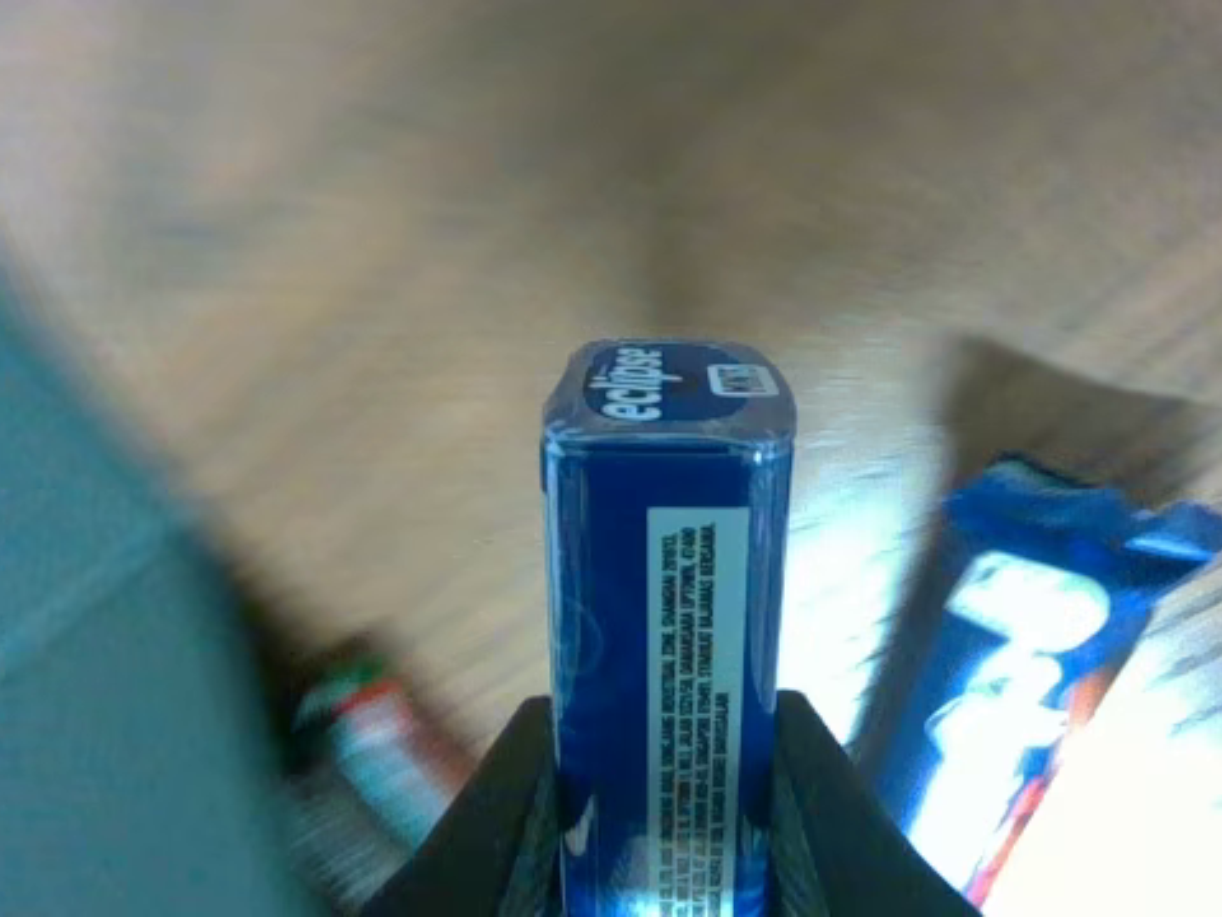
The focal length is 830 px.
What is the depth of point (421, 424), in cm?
15.5
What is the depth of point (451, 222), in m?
0.141
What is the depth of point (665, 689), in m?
0.068
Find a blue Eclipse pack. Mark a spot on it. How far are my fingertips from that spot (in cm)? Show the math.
Where the fingertips would meet: at (647, 758), depth ≈ 9.5 cm
Blue Eclipse pack: at (670, 408), depth ≈ 7.0 cm
Forward = object depth - fingertip depth = 7.0 - 9.5 = -2.5 cm
Right of the fingertips ≈ 0.2 cm
Down from the fingertips ≈ -3.9 cm
Distance = √(forward² + right² + down²) = √((-2.5)² + 0.2² + (-3.9)²) = 4.6 cm
